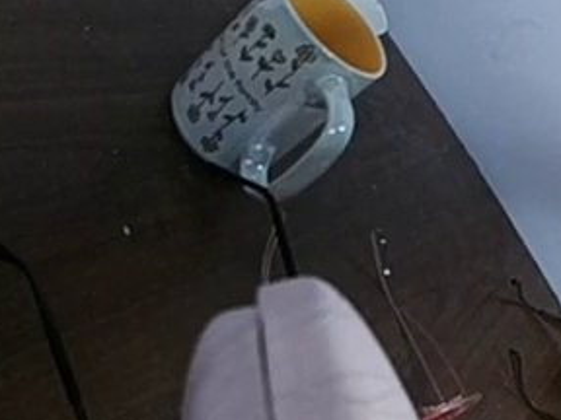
From where the picture was taken, the point at (339, 142) is about 361mm away.
From where the picture was taken, the point at (209, 74) is about 398mm away.
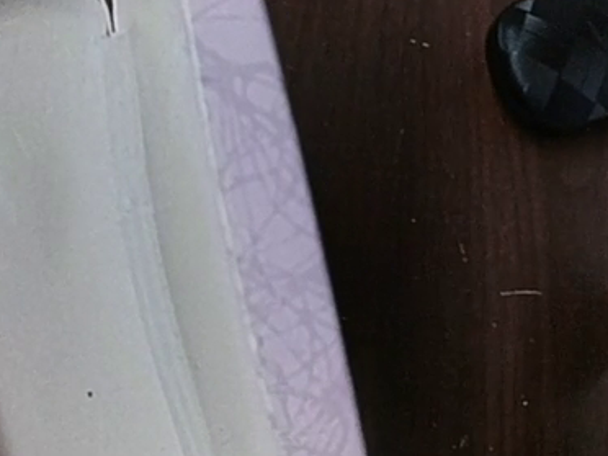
From where the picture was taken, the point at (105, 399) is about 127mm away.
From where the picture was taken, the point at (391, 429) is about 199mm away.
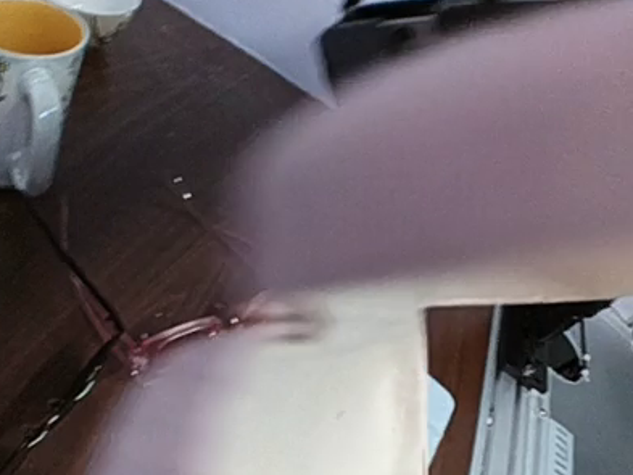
From where the picture was taken, the point at (282, 74) is about 765mm away.
From where the picture was taken, the point at (116, 73) is about 535mm away.
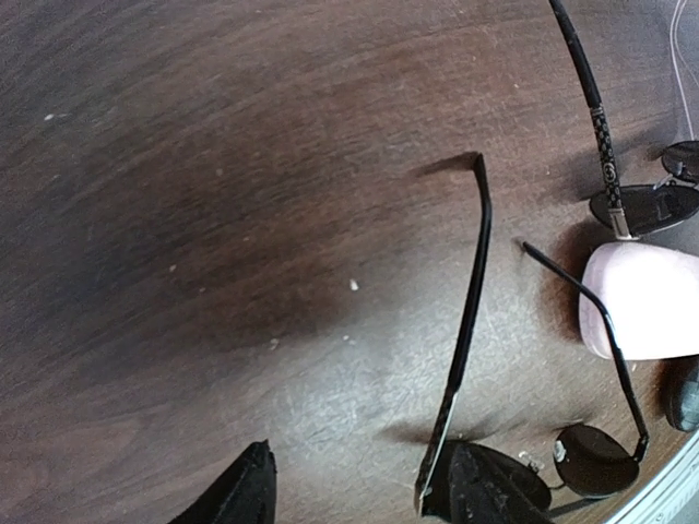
From where the picture was taken, the point at (427, 388) is about 158mm away.
From where the picture was taken, the point at (58, 384) is about 124mm away.
